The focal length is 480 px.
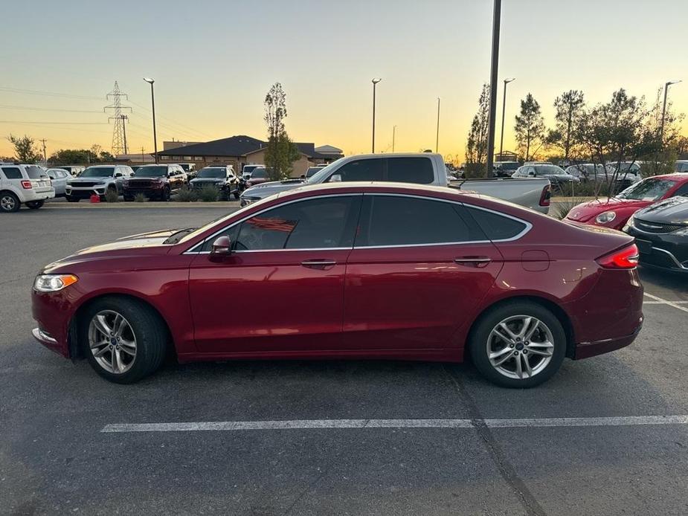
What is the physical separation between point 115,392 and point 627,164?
2007 centimetres

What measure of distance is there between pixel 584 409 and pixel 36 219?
17366mm

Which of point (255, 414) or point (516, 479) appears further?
point (255, 414)

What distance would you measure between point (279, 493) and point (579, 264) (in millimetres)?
2735

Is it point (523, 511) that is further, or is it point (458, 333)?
point (458, 333)

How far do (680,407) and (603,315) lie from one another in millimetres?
850

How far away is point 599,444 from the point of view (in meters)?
3.15

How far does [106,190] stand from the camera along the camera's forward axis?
22750mm

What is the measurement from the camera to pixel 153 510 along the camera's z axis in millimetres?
2553

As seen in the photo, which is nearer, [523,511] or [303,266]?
[523,511]

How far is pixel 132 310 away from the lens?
3793mm

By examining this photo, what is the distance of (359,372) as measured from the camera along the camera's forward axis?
4.20m

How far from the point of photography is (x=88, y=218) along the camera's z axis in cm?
1620

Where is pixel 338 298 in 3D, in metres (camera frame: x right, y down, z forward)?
(-0.05, 0.31, 3.73)

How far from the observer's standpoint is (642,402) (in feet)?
12.2

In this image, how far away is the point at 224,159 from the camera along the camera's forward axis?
61031mm

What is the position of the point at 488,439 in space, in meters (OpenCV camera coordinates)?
(0.96, 1.21, 3.21)

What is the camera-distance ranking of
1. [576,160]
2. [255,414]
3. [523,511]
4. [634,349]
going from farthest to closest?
1. [576,160]
2. [634,349]
3. [255,414]
4. [523,511]

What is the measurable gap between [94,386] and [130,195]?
2081cm

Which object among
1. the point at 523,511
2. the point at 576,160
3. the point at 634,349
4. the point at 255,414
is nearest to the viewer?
the point at 523,511

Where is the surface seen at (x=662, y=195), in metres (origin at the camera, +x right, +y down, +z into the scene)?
(5.90, -1.15, 8.89)

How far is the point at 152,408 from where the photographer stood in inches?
142

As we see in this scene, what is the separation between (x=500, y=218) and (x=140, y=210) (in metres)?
17.8
